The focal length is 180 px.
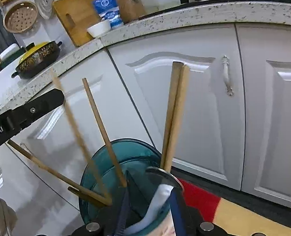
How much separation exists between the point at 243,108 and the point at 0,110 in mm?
652

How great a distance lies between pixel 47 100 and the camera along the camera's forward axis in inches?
5.91

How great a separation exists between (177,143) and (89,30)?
0.645 metres

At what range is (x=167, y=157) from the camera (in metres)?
0.167

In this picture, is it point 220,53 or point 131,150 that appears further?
point 220,53

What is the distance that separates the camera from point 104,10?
75.5 cm

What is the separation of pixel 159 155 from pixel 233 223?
6.28 inches

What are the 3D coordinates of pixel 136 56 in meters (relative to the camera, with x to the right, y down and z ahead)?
(-0.028, -0.201, 0.555)

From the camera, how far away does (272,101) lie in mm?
351

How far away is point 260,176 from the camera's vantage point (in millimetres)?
519

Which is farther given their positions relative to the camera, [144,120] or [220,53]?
[144,120]

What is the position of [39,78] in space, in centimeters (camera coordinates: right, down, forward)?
(-30.1, -12.7, 43.9)

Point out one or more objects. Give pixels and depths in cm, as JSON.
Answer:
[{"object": "white spoon", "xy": [158, 203], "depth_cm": 15.4}, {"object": "teal holder", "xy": [113, 171], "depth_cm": 23.3}]

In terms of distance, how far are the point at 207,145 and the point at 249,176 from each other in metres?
0.205

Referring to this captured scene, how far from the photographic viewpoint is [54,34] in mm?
845

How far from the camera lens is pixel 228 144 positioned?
54.4 cm

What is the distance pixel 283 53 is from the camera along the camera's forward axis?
0.873 feet

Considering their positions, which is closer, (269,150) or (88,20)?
(269,150)
